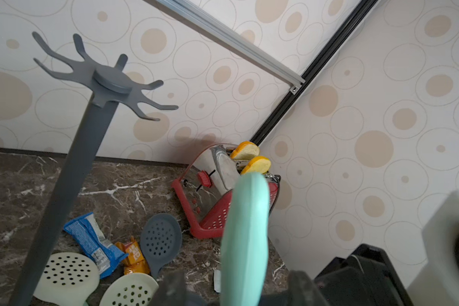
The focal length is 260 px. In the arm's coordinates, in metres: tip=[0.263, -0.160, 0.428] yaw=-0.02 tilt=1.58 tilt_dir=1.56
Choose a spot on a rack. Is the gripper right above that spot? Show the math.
Rack: pixel (62, 187)
Where the gripper would land: below the picture
Offset right in the picture ~ -0.093 m
Offset up in the picture ~ 0.112 m
Picture right, in the arm's axes = (cos(yaw), sin(yaw)) = (cos(-0.02), sin(-0.02)) = (1.000, -0.020)
Picture up, in the arm's axes = (-sin(yaw), cos(yaw)) = (0.020, 1.000)
Move = offset right * picture right + offset up * picture up = -0.093 * (1.000, -0.020) + 0.112 * (0.020, 1.000) = (-0.091, 0.114) m
Goal = tip + move = (0.263, -0.160) + (-0.091, 0.114) = (0.172, -0.046) m
Length of the move = sqrt((-0.091)**2 + 0.114**2) = 0.146 m
Lined up (within 0.02 m)? 0.146 >= 0.02, so no
